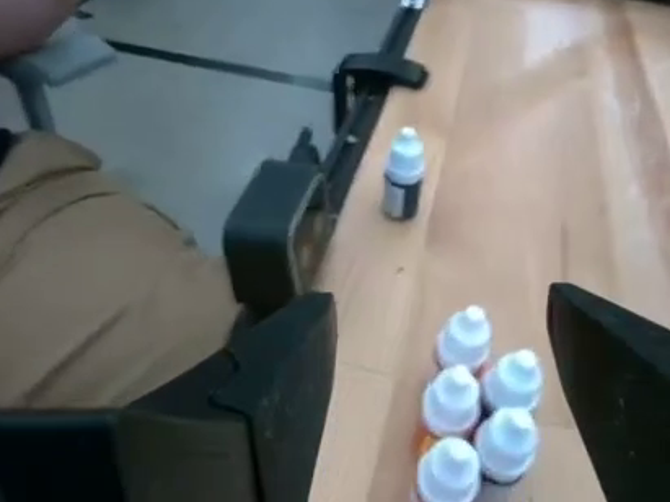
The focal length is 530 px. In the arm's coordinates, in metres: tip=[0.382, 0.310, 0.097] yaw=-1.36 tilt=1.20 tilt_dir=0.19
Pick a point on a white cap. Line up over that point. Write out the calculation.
White cap: pixel (447, 468)
Going straight down, the gripper lands at: (423, 439)
Error right in the image: about 0.006 m
Error up in the image: about -0.009 m
Image right, in the arm's axes = (cos(yaw), sin(yaw)) = (cos(-1.36), sin(-1.36)) = (0.209, -0.978)
Image up, in the arm's axes = (-sin(yaw), cos(yaw)) = (0.978, 0.209)
Move = error right * image right + error up * image up = 0.006 * (0.209, -0.978) + (-0.009) * (0.978, 0.209) = (-0.008, -0.008) m
Target = tip + move = (0.382, 0.310) + (-0.008, -0.008) = (0.374, 0.302) m
Distance to move = sqrt((-0.008)^2 + (-0.008)^2) = 0.011 m
Lined up to begin with (within 0.02 m)? 0.011 < 0.02, so yes
